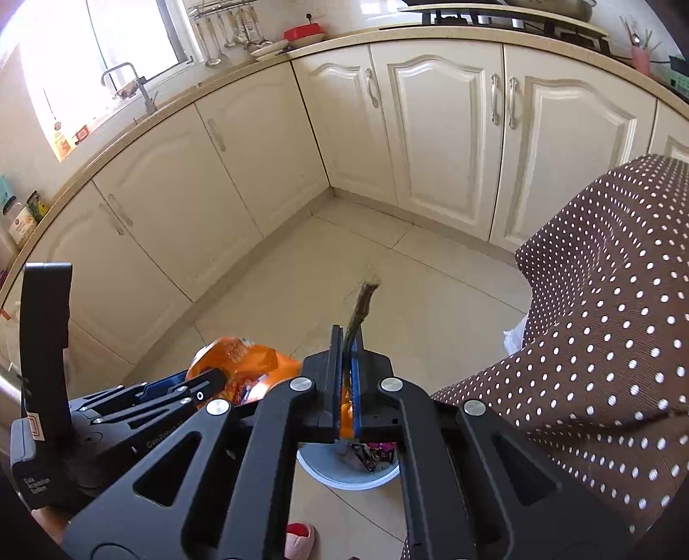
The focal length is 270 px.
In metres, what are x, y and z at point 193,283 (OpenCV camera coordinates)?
(-0.617, 0.074, 0.954)

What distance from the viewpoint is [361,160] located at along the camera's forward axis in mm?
1031

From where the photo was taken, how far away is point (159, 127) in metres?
0.608

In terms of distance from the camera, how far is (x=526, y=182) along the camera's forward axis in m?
0.595

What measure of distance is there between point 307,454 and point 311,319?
53.6 centimetres

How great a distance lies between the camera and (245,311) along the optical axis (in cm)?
100.9

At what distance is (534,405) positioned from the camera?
11.0cm

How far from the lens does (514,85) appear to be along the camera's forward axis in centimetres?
42.3

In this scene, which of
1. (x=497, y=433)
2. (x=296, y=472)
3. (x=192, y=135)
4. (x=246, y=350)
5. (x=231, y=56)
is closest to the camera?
(x=497, y=433)

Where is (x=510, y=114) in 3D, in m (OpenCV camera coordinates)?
(0.411, -0.377, 0.487)

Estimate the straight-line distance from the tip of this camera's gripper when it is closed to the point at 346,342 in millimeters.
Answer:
21

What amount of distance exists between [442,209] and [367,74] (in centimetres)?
54.8

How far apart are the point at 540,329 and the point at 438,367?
1.581 feet

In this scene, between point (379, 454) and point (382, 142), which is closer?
point (379, 454)

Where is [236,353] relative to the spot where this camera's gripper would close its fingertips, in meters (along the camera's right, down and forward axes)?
(-0.087, 0.033, 0.060)

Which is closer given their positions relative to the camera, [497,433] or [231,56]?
[497,433]

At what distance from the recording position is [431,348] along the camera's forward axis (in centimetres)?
75.2

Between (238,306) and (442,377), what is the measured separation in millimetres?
817

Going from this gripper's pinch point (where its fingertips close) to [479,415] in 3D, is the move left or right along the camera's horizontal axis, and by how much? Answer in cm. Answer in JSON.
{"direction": "right", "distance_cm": 3.7}

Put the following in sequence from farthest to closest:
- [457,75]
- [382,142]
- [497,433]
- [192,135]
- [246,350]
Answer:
[382,142], [192,135], [457,75], [246,350], [497,433]

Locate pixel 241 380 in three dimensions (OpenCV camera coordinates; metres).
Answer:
(-0.079, 0.087, 0.177)

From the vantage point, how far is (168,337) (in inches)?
36.66

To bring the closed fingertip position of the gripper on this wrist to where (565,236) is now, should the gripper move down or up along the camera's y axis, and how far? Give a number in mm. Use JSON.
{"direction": "up", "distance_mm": 71}

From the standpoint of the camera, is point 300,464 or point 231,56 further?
point 231,56

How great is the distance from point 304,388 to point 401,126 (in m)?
0.876

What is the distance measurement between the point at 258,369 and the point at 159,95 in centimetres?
147.9

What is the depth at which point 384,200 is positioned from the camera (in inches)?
43.90
